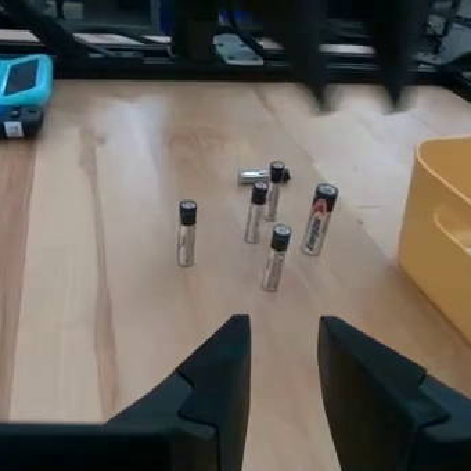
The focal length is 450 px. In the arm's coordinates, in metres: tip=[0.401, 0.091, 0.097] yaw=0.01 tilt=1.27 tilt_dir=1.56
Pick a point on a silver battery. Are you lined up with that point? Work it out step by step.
Silver battery: at (279, 230)
Spot straight below the gripper: below the picture
Gap right in the picture ≈ 0.012 m
Gap up in the picture ≈ 0.127 m
Picture right, in the arm's axes = (cos(yaw), sin(yaw)) = (cos(0.01), sin(0.01)) = (1.000, 0.010)
Picture up, in the arm's axes = (-sin(yaw), cos(yaw)) = (-0.010, 1.000)
Move = gap right × picture right + gap up × picture up = 0.012 × (1.000, 0.010) + 0.127 × (-0.010, 1.000) = (0.011, 0.127) m
New position = tip + move = (0.401, 0.091) + (0.011, 0.127) = (0.412, 0.218) m
Distance to move = √(0.011² + 0.127²) = 0.127 m
Lined up (within 0.02 m)? 0.127 ≥ 0.02, so no
